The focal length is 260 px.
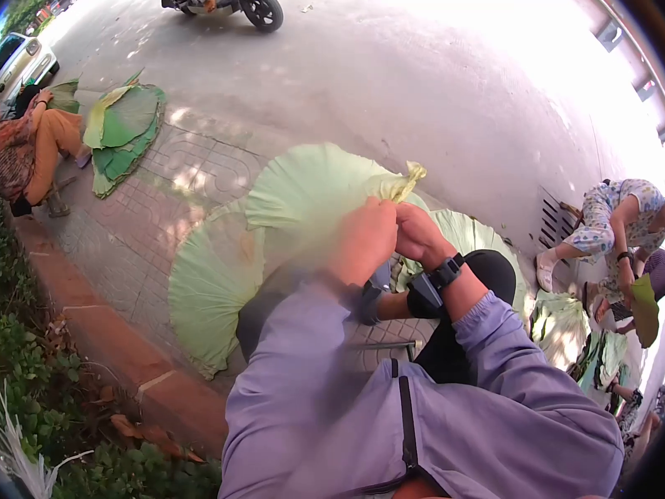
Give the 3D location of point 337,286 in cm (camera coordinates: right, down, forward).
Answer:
(0.6, 4.7, 32.8)

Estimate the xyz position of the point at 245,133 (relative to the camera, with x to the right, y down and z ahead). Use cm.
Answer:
(-35.3, -48.6, 94.1)

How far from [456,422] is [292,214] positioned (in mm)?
810

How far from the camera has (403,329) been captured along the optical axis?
0.874 metres

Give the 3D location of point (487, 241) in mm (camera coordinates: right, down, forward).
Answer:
(615, -31, 876)

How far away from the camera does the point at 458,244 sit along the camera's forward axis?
85.0cm

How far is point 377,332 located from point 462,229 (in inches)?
19.72

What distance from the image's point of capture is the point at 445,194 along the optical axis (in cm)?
105.5

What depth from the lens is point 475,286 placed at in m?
0.382

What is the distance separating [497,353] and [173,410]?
803mm

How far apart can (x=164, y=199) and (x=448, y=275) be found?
103.9 centimetres

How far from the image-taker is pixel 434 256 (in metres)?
0.407

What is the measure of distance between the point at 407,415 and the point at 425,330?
2.123 feet

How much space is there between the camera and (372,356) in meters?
0.840

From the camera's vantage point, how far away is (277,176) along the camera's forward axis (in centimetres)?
92.1

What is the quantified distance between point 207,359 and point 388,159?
3.541 feet

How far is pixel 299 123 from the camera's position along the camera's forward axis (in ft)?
3.349

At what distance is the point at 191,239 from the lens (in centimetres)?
85.1
